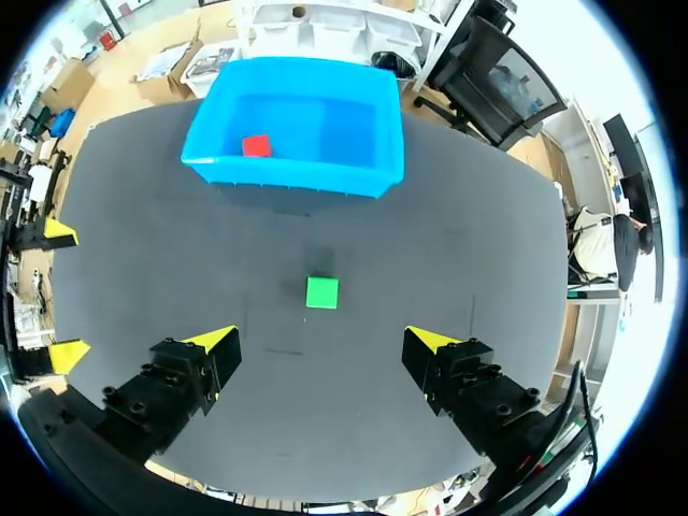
Operator: Tell me the distance from the viewpoint to the green cube near 321,291.
A: 218 mm
B: 427 mm
C: 111 mm
Robot: A
Operator: What's the depth of the red cube near 255,145 in this frame?
A: 351 mm
B: 226 mm
Robot: B
Operator: How far off is the blue plastic box near 289,177 from whoever took this picture?
A: 912 mm
B: 226 mm
C: 454 mm
Robot: B
Operator: Where along the depth axis is the spot at pixel 234,190, counting from the camera?
A: 247 mm
B: 61 mm
C: 123 mm
D: 30 mm
Robot: A
Operator: Work out how far the spot at pixel 386,174 is from the camera's viewpoint.
A: 195 mm
B: 81 mm
C: 52 mm
D: 126 mm
Robot: A
Operator: Checking: how far is the spot at pixel 169,262 from my camera right now?
A: 328 mm
B: 228 mm
C: 470 mm
Robot: B
